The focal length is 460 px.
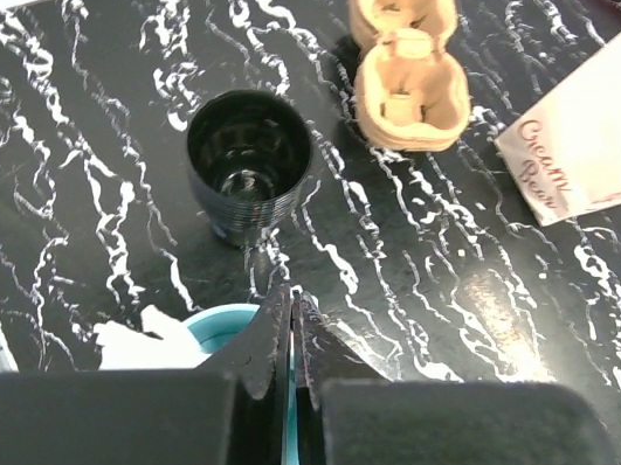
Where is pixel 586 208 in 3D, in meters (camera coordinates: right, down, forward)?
(0.265, -0.023, 0.441)

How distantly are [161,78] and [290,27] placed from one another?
0.522 ft

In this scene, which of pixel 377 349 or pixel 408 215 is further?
pixel 408 215

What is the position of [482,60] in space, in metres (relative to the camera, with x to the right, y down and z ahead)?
(0.207, -0.208, 0.556)

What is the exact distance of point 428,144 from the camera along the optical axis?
435 mm

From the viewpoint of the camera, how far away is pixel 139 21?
1.615 ft

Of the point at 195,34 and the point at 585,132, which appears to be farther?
the point at 195,34

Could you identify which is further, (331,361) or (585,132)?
(585,132)

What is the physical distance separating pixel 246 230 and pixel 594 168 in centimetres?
31.5

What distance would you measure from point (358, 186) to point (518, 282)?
0.627ft

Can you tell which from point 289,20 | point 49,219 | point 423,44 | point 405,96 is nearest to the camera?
point 49,219

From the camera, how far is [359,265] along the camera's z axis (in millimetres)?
444

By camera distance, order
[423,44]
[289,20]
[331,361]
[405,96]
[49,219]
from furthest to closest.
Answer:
[289,20] > [405,96] > [423,44] > [49,219] > [331,361]

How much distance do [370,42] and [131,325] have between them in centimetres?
35.5

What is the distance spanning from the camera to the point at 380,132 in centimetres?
42.5

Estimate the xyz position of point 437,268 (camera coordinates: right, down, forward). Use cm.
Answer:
(12.7, 3.6, 45.7)

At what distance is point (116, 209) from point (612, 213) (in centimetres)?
52.9

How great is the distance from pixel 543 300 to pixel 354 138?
25.6cm

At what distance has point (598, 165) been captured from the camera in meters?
0.407

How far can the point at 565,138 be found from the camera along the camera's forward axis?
0.429m

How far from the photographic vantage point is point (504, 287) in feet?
1.518

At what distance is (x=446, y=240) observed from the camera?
0.469m

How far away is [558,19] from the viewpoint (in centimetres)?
60.0
